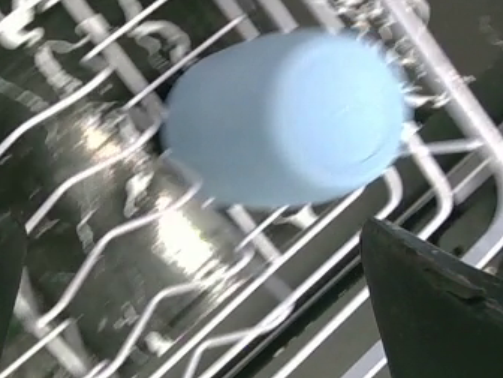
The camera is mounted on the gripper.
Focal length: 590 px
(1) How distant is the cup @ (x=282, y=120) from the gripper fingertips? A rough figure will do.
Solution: About 5 cm straight-line.
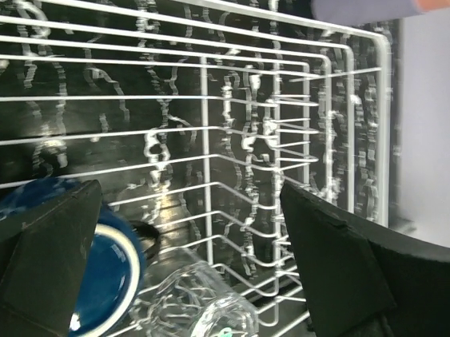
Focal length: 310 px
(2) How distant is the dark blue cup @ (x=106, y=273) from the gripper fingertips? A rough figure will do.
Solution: About 8 cm straight-line.
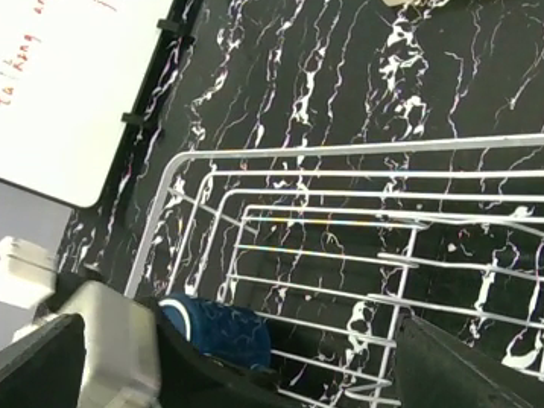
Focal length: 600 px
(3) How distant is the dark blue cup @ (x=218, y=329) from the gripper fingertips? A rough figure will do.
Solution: About 34 cm straight-line.
